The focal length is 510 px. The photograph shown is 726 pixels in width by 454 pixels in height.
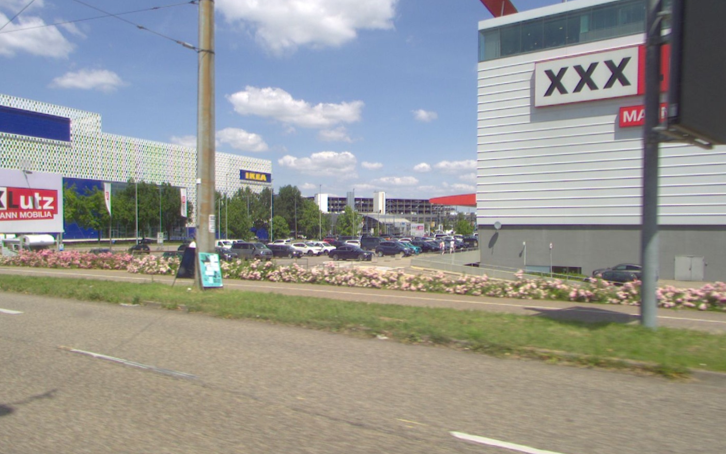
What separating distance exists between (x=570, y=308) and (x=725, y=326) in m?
2.60

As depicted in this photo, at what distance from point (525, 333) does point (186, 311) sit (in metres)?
6.82

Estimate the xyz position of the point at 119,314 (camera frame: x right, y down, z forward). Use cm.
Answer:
(-494, 171, 999)

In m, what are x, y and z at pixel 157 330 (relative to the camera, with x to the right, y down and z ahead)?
(-3.45, 1.67, 8.30)

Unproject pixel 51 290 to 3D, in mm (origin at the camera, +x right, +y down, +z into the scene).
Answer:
(-8498, 1678, 13384)

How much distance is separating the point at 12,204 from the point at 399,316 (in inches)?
1395

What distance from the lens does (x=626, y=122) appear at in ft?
161

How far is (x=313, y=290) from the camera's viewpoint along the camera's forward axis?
13.4 m

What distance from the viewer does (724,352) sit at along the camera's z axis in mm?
6542

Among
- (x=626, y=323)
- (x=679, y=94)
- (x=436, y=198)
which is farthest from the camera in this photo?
(x=436, y=198)

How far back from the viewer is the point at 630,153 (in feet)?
161

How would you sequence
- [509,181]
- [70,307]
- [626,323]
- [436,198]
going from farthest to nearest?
[436,198], [509,181], [70,307], [626,323]

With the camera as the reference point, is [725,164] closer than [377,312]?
No

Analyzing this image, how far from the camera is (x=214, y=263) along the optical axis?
1268 cm

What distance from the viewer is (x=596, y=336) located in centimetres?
738

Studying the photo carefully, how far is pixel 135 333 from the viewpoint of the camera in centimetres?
801

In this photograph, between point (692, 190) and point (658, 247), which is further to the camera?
point (692, 190)

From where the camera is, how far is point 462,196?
5749 centimetres

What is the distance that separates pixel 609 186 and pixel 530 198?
7.36 m

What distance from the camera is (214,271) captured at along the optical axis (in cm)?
1259

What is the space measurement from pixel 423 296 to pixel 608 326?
17.0 feet

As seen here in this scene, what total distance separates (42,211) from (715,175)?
5499cm

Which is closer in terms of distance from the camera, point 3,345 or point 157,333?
point 3,345
